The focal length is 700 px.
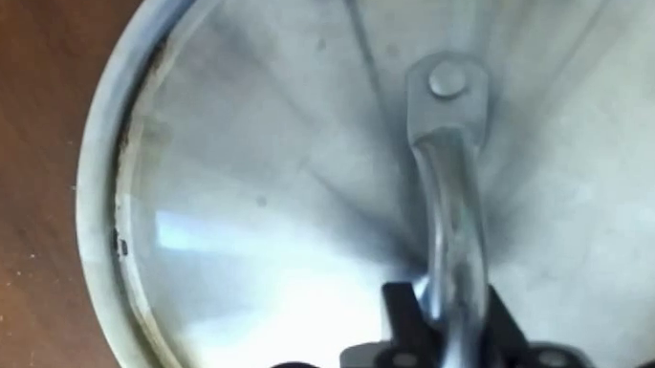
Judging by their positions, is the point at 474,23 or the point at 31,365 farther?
the point at 31,365

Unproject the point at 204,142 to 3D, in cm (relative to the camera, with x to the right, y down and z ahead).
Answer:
(-3.3, -1.1, 18.8)

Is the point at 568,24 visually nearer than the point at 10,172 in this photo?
Yes

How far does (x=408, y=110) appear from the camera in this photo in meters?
0.183

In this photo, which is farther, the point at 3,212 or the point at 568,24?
the point at 3,212

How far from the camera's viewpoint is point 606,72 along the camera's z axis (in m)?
0.182

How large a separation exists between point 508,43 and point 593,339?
8.9 centimetres

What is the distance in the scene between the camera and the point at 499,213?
7.55 inches

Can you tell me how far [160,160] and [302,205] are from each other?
0.132 ft

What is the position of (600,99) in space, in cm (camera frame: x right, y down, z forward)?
(7.0, -2.1, 18.4)

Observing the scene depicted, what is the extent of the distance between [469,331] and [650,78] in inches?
3.26

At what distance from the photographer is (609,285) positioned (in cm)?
19.6

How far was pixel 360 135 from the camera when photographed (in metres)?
0.187

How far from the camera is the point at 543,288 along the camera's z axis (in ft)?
0.648

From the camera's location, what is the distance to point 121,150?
189mm

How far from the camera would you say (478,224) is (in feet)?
0.549

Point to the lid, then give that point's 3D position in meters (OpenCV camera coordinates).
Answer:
(261, 149), at (-0.018, -0.009, 0.188)
